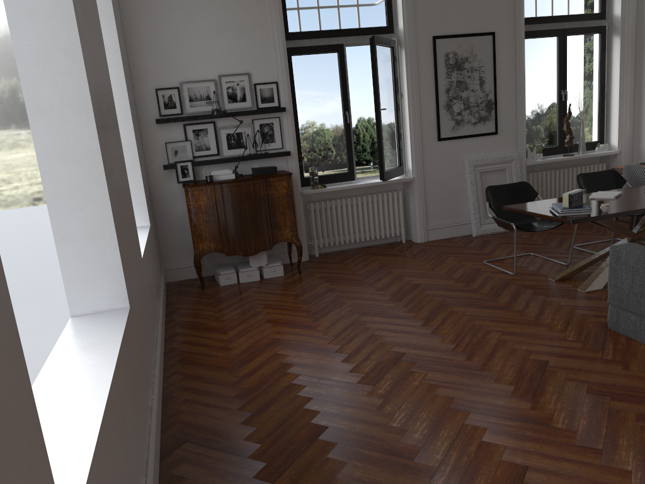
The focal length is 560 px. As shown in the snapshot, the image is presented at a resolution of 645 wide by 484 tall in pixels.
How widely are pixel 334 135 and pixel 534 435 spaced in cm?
515

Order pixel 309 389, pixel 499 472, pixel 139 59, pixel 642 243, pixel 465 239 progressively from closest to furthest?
1. pixel 499 472
2. pixel 309 389
3. pixel 642 243
4. pixel 139 59
5. pixel 465 239

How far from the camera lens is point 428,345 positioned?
4.28m

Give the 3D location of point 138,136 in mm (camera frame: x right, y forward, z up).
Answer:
(-2001, 6064, 1278)

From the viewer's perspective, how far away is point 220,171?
6373 millimetres

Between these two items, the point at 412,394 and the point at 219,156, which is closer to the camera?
the point at 412,394

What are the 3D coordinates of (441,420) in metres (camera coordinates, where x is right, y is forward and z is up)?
(0.69, 3.24, -0.96)

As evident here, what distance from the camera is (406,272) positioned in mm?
6297

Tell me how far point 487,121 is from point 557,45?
1.65m

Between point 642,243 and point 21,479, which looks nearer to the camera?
point 21,479

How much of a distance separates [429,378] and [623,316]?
1.58 meters

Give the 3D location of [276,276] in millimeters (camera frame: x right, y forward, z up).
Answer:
(-552, 6663, -264)

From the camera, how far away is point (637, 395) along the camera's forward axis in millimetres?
3287

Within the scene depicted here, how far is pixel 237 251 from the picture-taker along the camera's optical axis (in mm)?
6352

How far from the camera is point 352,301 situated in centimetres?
549

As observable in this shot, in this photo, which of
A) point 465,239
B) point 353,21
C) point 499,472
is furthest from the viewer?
point 465,239

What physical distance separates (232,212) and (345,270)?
149 cm

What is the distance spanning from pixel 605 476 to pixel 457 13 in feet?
20.2

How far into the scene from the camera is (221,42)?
6519mm

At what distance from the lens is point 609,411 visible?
3153mm

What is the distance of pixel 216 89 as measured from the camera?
6610 millimetres

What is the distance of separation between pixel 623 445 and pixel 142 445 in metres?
2.39
